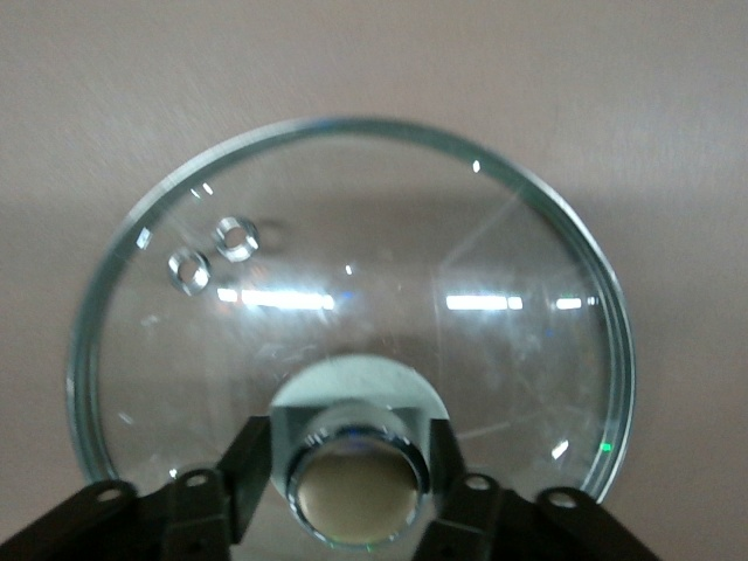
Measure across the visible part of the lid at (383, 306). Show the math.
Physical size ~ 23.2 cm
Opposite edges: (83, 303), (624, 310)
Size in pixels = sqrt((624 - 83)**2 + (310 - 303)**2) = 541 px
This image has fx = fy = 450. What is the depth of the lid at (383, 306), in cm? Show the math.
Depth = focal length * physical size / size in pixels = 450 * 23.2 / 541 = 19.3 cm
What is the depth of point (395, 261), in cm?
18.8
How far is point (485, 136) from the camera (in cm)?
18.5
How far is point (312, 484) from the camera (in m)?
0.13
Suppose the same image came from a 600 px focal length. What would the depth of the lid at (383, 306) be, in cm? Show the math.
Depth = focal length * physical size / size in pixels = 600 * 23.2 / 541 = 25.7 cm
